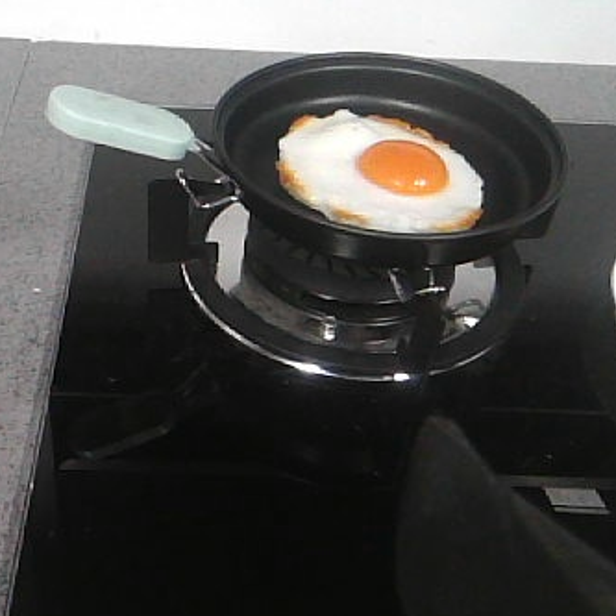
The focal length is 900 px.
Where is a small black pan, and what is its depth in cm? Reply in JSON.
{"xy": [520, 135], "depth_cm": 44.2}
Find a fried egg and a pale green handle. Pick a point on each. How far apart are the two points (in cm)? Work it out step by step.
Fried egg: at (383, 174), depth ≈ 42.0 cm
Pale green handle: at (123, 123), depth ≈ 38.3 cm
Difference across the image ≈ 11.9 cm
Depth difference = 42.0 − 38.3 = 3.7 cm
Distance = √(difference across the image² + depth difference²) = √(11.9² + 3.7²) = 12.5 cm
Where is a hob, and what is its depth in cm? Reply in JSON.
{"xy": [222, 552], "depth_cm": 35.3}
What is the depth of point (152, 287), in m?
0.47
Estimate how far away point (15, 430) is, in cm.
40.1
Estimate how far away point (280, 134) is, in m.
0.47
